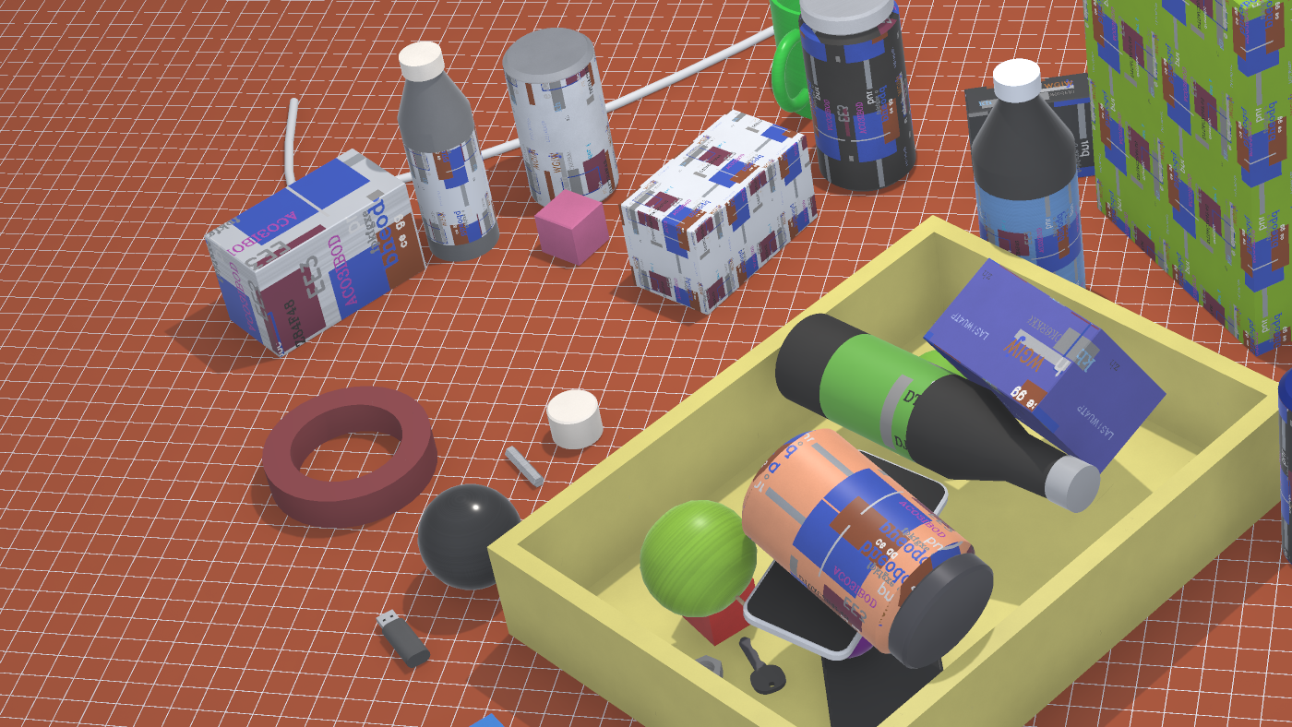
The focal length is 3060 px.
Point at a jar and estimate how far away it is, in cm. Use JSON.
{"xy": [867, 547], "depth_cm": 173.1}
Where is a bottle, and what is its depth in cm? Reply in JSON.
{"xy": [923, 411], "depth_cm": 185.3}
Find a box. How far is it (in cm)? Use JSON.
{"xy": [316, 252], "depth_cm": 212.7}
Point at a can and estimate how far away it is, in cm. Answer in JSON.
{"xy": [560, 114], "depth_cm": 216.8}
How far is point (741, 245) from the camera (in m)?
2.116
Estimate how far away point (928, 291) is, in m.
2.047
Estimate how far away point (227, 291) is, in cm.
216.3
